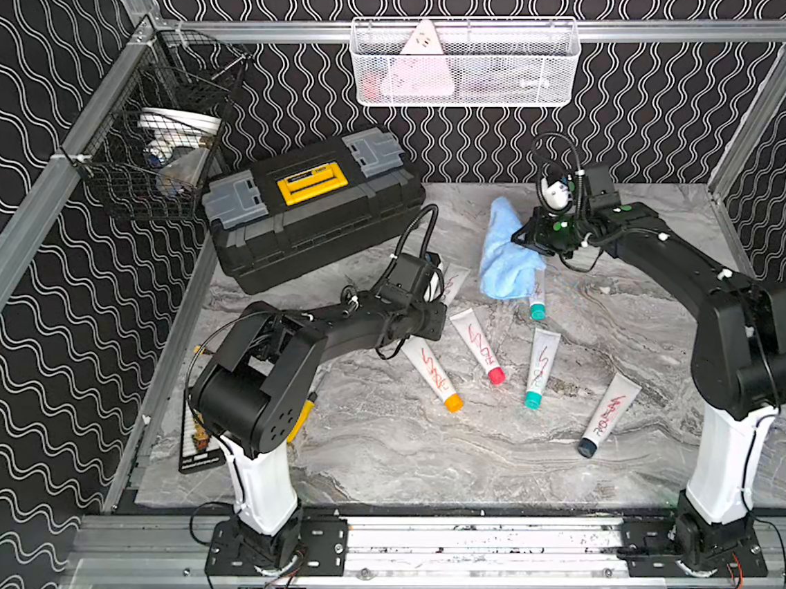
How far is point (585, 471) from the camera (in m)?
0.833
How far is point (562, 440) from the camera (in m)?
0.863
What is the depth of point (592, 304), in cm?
102.8
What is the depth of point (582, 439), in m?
0.844
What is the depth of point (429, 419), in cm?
88.4
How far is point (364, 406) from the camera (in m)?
0.897
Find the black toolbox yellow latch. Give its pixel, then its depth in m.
(314, 209), 0.963 m
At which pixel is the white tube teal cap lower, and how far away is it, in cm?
(544, 347), 95.3 cm
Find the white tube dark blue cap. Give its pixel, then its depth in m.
(624, 390), 0.912 m
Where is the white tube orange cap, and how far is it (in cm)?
(418, 350), 94.7 cm
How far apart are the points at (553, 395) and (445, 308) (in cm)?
25.0
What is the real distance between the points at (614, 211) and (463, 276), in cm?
40.9
